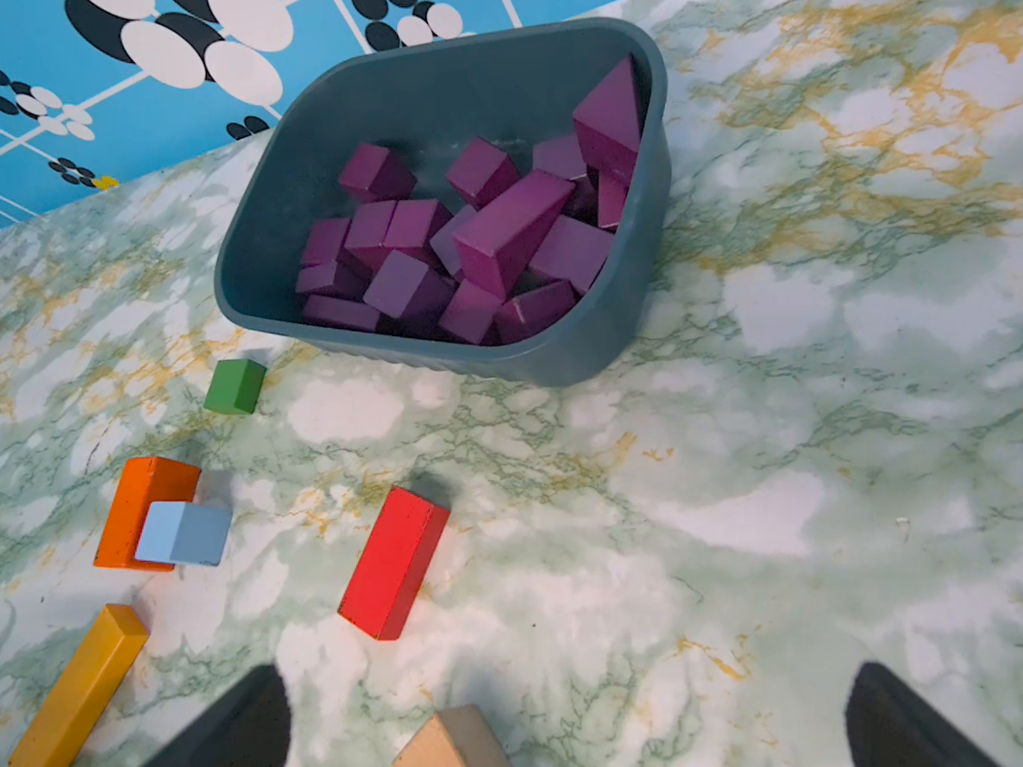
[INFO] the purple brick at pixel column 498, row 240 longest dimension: 0.062 m.
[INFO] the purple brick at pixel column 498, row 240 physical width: 0.031 m.
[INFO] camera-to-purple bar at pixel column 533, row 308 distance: 0.256 m.
